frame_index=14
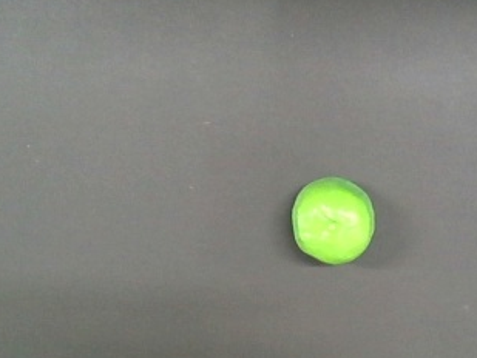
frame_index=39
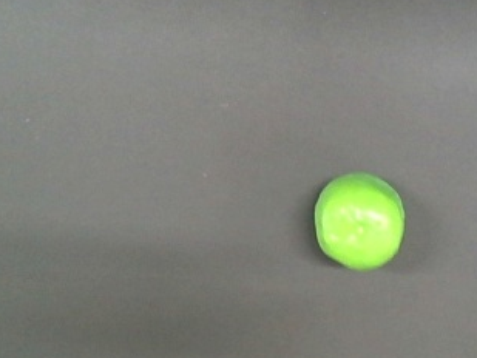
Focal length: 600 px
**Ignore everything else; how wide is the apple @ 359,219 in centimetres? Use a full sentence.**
A grasp on the apple @ 359,219 requires a jaw opening of about 7.3 cm.

